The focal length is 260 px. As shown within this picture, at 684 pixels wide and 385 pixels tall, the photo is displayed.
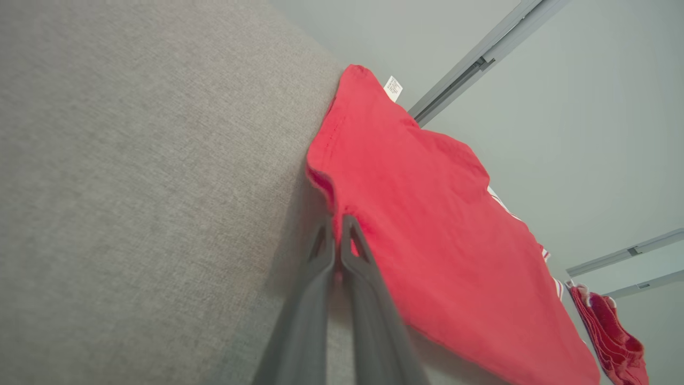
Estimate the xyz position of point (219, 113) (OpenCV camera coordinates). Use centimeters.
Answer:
(-7.6, -5.6, 16.1)

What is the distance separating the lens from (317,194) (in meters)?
0.175

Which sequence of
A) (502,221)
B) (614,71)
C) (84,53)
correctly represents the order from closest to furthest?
(84,53), (502,221), (614,71)

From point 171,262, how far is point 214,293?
0.87 inches

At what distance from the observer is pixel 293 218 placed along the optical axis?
0.508 feet

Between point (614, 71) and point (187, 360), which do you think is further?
point (614, 71)

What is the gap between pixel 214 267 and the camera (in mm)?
118

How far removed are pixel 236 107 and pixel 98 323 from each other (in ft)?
0.447

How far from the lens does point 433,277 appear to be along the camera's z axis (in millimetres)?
190

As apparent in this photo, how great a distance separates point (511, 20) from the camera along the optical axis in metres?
0.561

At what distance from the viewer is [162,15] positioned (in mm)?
178

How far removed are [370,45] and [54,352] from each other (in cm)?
72.1

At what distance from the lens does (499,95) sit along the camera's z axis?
0.677 m

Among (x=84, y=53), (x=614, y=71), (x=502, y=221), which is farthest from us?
(x=614, y=71)

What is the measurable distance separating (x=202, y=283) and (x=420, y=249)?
151 mm

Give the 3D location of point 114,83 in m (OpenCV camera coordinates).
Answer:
(-0.118, -0.063, 0.131)

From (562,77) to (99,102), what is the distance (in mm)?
870

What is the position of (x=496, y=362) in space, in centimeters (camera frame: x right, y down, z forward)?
(10.8, 11.2, 17.9)

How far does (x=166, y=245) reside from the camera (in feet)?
0.365

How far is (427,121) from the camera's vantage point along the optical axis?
2.482 ft

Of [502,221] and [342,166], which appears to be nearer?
[342,166]

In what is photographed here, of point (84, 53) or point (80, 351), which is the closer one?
point (80, 351)

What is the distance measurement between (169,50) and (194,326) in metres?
0.168
